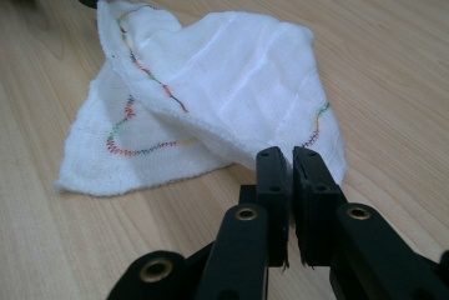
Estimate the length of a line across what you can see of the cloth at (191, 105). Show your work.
Real size ≈ 17.5 cm
Opposite edges: (89, 96), (335, 118)
Apparent size = √((335 − 89)² + (118 − 96)²) = 247 px
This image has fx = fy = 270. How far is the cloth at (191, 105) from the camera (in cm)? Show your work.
Depth = focal length × real size / apparent size = 270 × 17.5 / 247 = 19.1 cm
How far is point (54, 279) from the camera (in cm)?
12.9
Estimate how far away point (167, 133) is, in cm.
18.0
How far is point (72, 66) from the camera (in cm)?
21.7
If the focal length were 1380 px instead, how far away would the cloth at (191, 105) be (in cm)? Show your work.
Depth = focal length × real size / apparent size = 1380 × 17.5 / 247 = 97.8 cm
